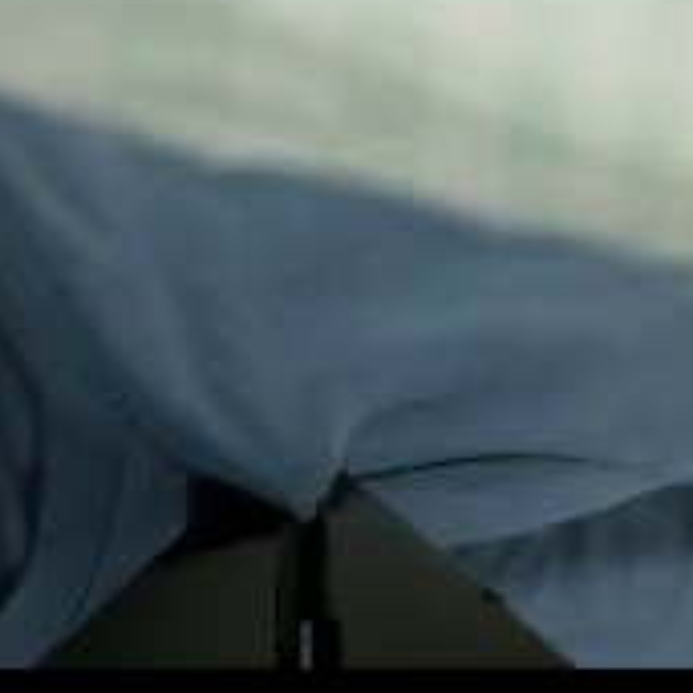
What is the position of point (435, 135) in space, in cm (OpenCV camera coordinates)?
(2.9, -6.8, 31.4)

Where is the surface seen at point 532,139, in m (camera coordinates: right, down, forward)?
(0.065, -0.072, 0.340)

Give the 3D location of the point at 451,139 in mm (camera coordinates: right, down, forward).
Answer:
(34, -67, 318)

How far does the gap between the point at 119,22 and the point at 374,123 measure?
0.286 feet

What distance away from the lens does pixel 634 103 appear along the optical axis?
366 millimetres

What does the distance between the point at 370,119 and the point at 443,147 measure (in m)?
0.031

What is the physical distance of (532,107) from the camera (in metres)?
0.338

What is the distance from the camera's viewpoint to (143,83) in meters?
0.250

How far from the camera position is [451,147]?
0.319 m

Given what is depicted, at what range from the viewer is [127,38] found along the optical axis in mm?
246

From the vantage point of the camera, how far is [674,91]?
0.379 m

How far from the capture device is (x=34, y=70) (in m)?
0.231

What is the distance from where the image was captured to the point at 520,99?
13.16 inches

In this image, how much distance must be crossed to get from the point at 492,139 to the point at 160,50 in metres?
0.125

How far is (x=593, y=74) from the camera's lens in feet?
1.159
